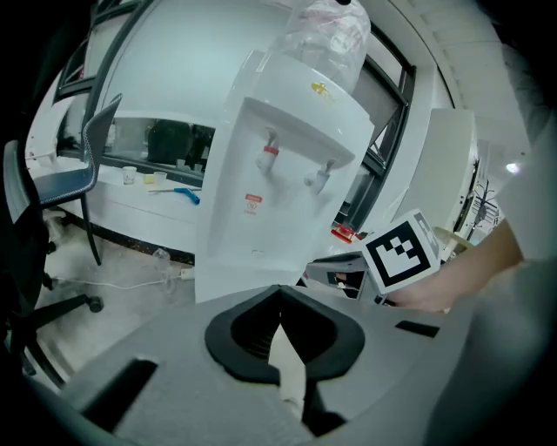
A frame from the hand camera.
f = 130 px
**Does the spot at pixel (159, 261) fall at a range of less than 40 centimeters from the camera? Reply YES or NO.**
NO

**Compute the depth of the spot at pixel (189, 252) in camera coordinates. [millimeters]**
About 640 millimeters

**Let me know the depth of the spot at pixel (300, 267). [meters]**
About 0.369 meters

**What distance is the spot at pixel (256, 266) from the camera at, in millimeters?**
About 320 millimeters

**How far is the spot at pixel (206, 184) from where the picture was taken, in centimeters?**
About 20.6 centimeters

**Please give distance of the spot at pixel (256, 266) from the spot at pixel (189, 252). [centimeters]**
About 54.5 centimeters

